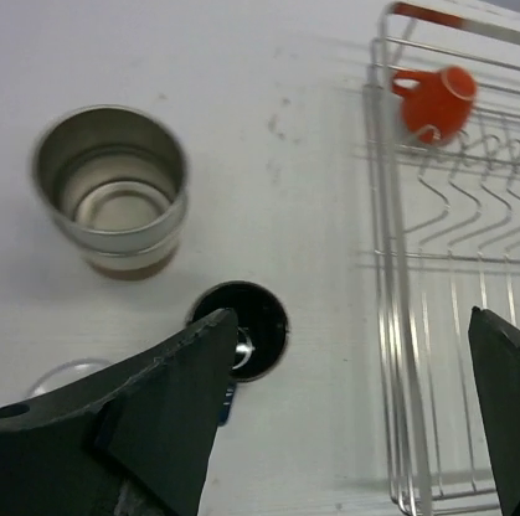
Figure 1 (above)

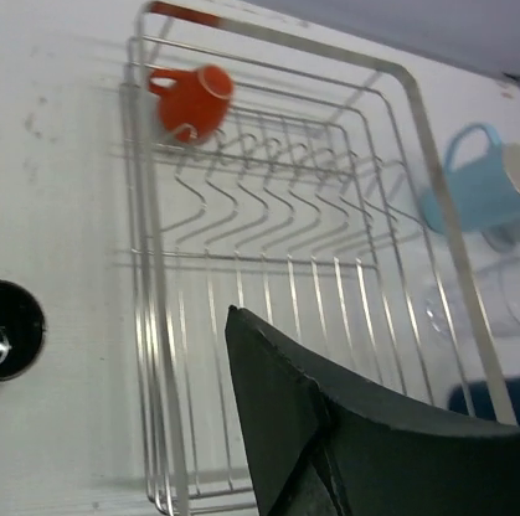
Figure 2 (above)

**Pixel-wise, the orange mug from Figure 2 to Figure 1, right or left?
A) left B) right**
B

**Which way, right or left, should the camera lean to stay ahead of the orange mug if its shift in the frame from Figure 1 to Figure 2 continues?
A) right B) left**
B

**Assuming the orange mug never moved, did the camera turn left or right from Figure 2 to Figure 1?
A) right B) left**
B

